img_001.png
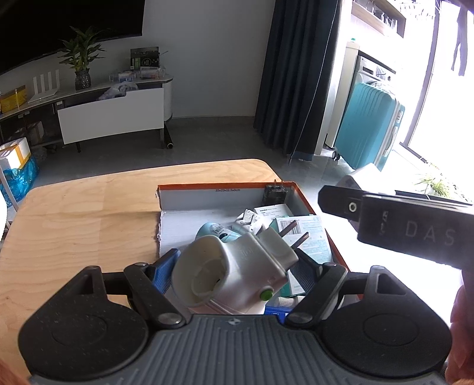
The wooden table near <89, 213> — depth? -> 31 centimeters.
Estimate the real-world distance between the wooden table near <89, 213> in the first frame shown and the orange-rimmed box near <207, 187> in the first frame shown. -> 21 centimeters.
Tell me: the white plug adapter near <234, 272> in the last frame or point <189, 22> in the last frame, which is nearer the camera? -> The white plug adapter near <234, 272> in the last frame.
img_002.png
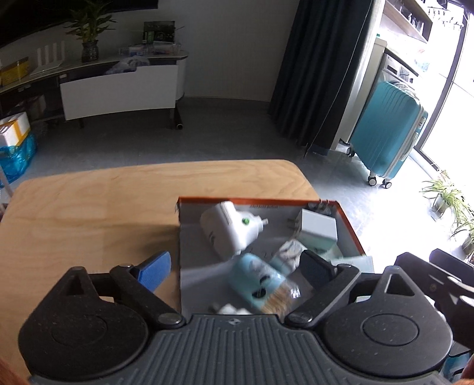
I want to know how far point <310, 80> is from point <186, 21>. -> 80 centimeters.
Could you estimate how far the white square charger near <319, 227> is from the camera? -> 25 centimeters.
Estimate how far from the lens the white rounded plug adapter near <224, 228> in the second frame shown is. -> 23 centimeters.
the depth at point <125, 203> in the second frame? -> 29 centimeters.
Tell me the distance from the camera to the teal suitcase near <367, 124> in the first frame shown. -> 109 centimeters.
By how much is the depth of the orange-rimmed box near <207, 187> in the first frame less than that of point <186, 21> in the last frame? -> 61 centimeters.
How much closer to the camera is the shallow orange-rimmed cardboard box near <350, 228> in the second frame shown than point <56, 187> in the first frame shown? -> 7 centimeters.
